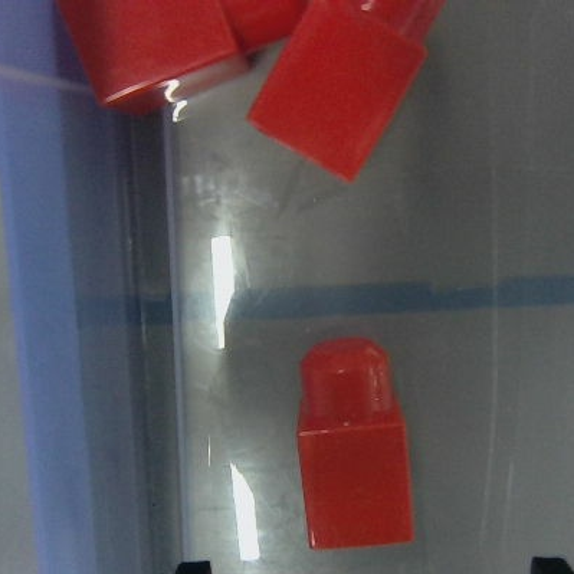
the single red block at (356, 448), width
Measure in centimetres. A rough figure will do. Something like 3 centimeters.
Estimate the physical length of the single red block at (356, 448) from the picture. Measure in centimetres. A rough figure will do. Best guess, 6 centimeters.
